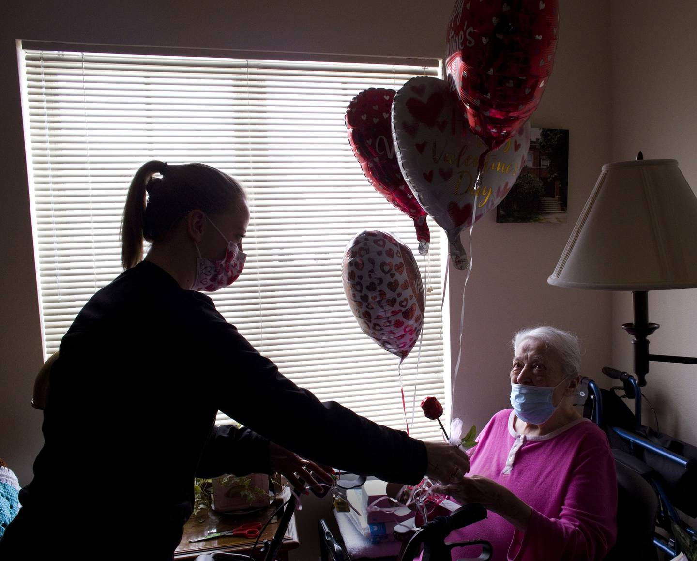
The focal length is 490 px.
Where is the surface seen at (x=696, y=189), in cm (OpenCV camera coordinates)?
(142, -37, 201)

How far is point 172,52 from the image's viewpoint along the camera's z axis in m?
2.14

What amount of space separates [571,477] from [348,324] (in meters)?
1.23

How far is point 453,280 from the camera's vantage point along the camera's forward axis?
7.98ft

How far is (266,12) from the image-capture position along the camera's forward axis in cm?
218

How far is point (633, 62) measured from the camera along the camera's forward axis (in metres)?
2.38

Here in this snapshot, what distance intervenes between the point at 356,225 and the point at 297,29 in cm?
92

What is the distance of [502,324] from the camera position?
249 centimetres

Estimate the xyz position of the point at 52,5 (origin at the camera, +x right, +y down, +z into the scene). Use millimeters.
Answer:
(-1196, -1111, 1996)

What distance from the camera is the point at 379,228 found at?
246 centimetres

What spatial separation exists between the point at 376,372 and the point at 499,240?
2.95 ft

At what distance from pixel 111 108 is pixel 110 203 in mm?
413

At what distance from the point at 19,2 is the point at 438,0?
1.78 m

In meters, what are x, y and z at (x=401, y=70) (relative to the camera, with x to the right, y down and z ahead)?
(0.26, -1.02, 2.39)

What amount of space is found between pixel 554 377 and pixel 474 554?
0.61 meters

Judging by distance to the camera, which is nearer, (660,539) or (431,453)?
(431,453)

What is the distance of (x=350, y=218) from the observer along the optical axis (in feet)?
7.93

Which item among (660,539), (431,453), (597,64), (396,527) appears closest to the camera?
(431,453)

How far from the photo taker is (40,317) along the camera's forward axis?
6.82ft

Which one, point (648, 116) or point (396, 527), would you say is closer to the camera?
point (396, 527)

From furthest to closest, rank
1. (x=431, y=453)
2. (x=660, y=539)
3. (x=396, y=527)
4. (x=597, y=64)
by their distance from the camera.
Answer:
(x=597, y=64) > (x=660, y=539) > (x=396, y=527) > (x=431, y=453)

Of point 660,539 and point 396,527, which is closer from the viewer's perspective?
point 396,527

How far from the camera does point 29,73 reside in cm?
206
